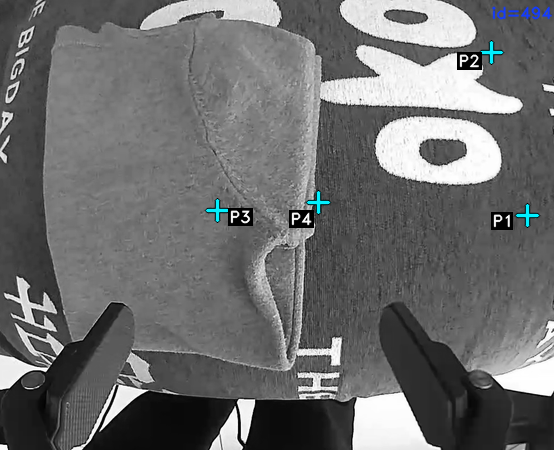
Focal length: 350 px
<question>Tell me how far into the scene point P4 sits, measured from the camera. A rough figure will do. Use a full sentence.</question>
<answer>The z-distance from the camera to point P4 is 11 in.</answer>
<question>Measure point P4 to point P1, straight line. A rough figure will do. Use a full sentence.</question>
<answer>A straight line from point P4 to point P1 would be 8 in long.</answer>
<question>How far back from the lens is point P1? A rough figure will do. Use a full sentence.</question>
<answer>Point P1 lies at roughly 11 in from the camera.</answer>
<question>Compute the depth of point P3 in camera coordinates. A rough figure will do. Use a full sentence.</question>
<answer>From the viewpoint of this photo, point P3 is 10 in away.</answer>
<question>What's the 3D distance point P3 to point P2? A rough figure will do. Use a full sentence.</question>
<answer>The distance of point P3 from point P2 is about 12 in.</answer>
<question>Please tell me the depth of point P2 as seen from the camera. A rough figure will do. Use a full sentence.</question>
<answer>Measured from the camera, point P2 is 11 in away.</answer>
